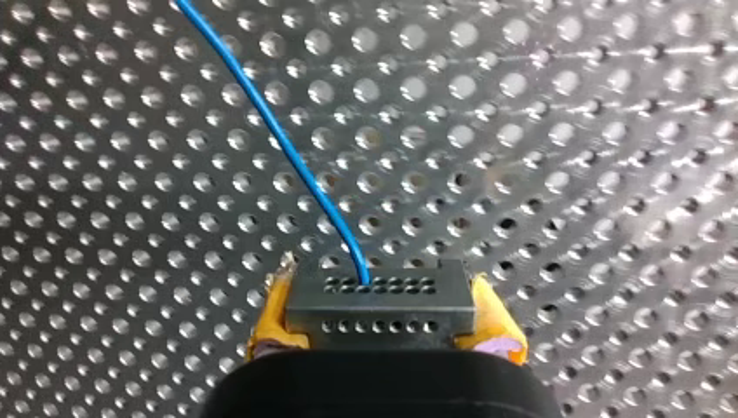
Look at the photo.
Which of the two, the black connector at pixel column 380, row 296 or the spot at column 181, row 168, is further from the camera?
The spot at column 181, row 168.
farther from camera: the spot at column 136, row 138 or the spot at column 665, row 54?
The spot at column 136, row 138.
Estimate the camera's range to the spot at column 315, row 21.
22 cm.
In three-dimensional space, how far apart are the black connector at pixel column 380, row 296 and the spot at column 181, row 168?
16 cm.
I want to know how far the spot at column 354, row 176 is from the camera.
23 cm.
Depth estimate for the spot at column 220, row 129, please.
24 cm.
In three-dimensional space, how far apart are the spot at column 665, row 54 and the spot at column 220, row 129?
19 cm.
